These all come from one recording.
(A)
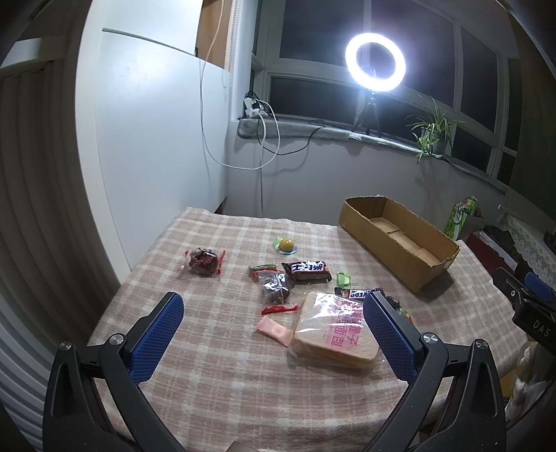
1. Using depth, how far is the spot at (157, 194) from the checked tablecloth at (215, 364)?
Close to 12.9 in.
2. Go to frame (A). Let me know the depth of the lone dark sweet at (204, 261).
Maybe 12.1 in.
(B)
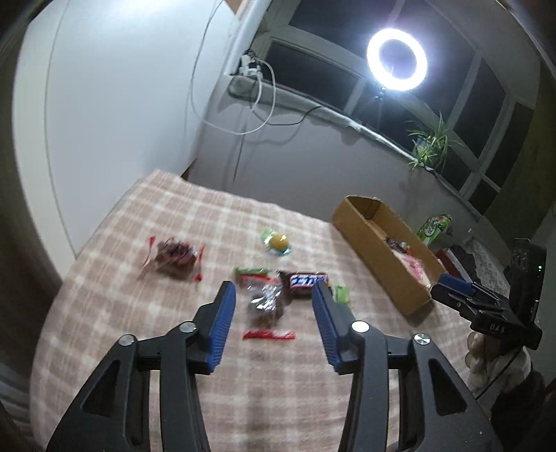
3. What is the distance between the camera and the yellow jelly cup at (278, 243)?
That's 12.0 in.
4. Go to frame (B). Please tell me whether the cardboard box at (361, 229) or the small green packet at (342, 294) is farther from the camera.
the cardboard box
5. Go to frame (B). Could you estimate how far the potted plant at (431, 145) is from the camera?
24.6 in, roughly.
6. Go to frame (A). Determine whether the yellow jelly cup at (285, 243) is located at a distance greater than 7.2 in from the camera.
yes
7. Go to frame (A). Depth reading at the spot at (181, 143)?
Roughly 17.0 in from the viewpoint.
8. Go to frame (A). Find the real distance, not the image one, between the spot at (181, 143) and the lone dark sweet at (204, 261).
Close to 11.7 in.
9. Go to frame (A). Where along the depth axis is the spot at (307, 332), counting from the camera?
Maybe 8.1 in.
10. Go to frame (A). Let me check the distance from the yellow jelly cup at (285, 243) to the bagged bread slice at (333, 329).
Just about 7.8 in.
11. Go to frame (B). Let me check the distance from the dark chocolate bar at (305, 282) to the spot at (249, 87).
24.0 in
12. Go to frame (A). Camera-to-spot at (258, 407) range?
The spot at (258, 407) sits about 6.2 in away.
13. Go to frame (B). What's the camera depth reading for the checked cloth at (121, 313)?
Approximately 6.2 in.
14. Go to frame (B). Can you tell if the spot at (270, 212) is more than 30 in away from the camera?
no
